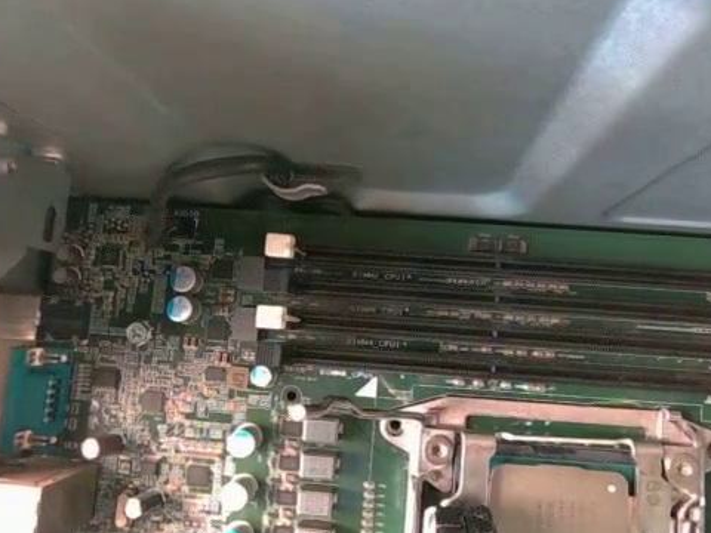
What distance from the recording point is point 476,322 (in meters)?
0.173

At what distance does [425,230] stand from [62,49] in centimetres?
11.0

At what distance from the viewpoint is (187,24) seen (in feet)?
0.287

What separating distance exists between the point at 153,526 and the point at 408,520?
7.7cm

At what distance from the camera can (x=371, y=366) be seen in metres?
0.175

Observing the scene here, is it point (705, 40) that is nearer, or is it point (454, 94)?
point (705, 40)

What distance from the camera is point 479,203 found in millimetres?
170

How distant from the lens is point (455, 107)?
0.109m

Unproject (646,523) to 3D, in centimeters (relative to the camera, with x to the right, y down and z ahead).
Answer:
(8.1, 7.2, 15.8)

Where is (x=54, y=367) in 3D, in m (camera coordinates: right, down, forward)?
(-0.092, 0.031, 0.184)

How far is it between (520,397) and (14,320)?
0.472 feet

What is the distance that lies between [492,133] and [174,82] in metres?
0.062

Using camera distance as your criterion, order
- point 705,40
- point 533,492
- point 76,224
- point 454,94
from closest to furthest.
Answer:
point 705,40 → point 454,94 → point 533,492 → point 76,224

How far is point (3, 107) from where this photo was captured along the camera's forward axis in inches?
4.57

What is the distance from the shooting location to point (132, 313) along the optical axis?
0.609ft

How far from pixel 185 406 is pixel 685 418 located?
14.8 cm

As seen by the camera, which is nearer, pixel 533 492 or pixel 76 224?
pixel 533 492

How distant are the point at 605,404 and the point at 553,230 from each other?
5.4 centimetres

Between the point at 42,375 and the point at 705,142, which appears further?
the point at 42,375

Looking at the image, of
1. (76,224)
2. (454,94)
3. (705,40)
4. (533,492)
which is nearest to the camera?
(705,40)

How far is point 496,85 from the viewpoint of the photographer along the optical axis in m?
0.098

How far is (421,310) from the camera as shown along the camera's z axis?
0.574 ft

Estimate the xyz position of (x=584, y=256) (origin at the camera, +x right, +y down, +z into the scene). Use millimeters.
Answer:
(69, -3, 173)
